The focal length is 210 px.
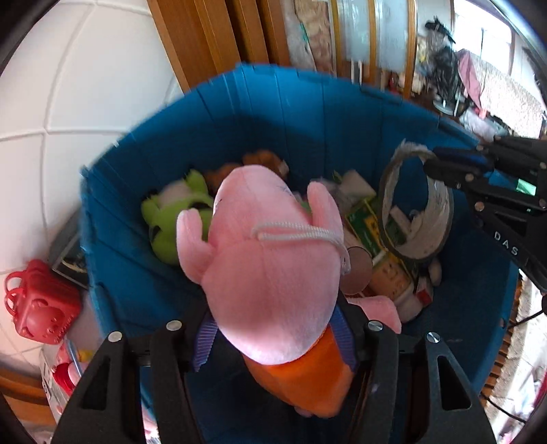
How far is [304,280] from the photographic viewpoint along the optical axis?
0.084 metres

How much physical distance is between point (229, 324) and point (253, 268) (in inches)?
1.07

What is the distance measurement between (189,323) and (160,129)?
1.289 feet

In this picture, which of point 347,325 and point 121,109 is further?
point 121,109

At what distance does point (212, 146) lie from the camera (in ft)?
1.429

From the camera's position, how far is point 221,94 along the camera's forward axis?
1.229ft

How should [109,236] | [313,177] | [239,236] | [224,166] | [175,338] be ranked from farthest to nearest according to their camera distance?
[224,166], [313,177], [109,236], [239,236], [175,338]

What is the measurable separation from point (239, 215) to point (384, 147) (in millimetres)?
262

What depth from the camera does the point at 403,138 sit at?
0.218 m

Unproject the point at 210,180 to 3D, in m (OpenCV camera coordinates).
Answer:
(-0.141, -0.115, 0.453)

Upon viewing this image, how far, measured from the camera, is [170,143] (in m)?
0.364

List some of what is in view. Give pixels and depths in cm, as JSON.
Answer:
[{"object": "tape roll", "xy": [415, 205], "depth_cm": 26.7}, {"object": "pink plush pig", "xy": [270, 270], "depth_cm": 8.1}]

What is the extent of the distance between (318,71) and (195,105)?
2.496 feet

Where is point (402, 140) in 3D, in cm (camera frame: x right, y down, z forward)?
(17.3, -12.1, 22.1)

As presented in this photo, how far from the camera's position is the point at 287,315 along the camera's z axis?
0.259 ft

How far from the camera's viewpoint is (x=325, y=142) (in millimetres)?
334

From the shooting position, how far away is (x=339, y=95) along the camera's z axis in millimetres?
246

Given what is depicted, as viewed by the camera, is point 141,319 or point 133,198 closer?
point 141,319
